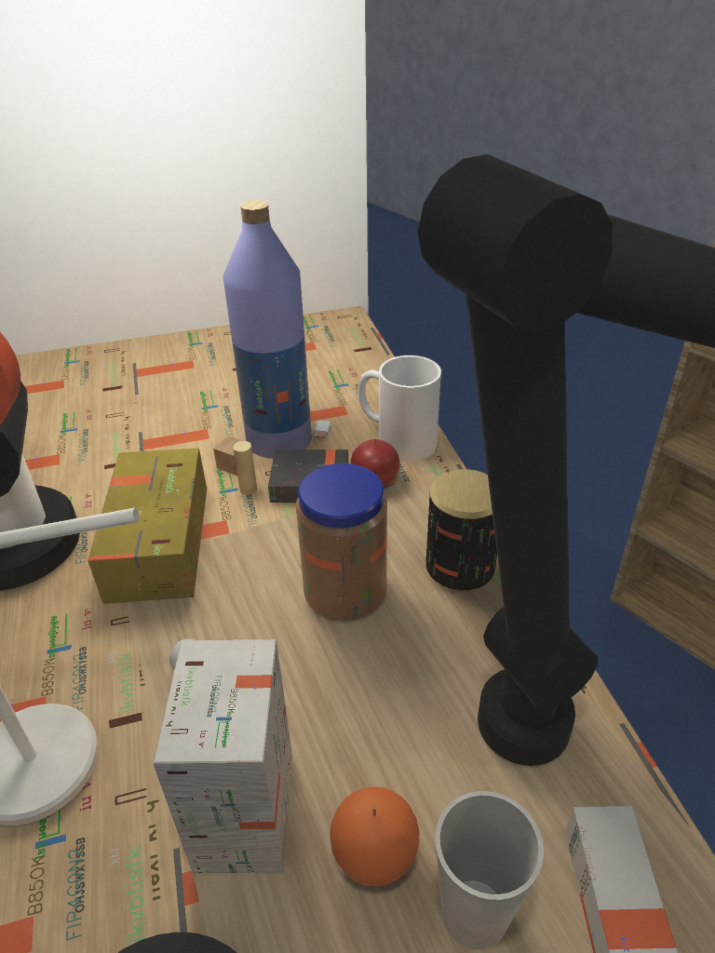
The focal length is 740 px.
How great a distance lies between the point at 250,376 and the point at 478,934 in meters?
0.61

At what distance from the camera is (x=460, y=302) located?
3.39 metres

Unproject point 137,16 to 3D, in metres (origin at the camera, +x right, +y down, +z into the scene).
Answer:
(-0.285, -0.595, 0.954)

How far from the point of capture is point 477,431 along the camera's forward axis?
2.60 meters

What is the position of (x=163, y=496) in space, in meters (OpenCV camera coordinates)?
(-0.210, 0.022, 0.801)

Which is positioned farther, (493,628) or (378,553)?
(378,553)

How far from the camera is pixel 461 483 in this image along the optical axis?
737mm

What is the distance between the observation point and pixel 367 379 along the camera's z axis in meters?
0.94

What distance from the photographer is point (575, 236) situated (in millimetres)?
312

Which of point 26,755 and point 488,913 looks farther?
point 26,755

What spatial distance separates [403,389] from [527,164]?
3034 millimetres

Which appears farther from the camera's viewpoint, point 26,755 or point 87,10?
point 87,10

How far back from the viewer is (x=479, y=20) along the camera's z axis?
3.36 m

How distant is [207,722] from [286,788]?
0.455 ft

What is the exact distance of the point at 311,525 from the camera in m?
0.67

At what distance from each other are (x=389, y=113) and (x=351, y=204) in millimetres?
3248

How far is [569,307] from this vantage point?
1.097 ft
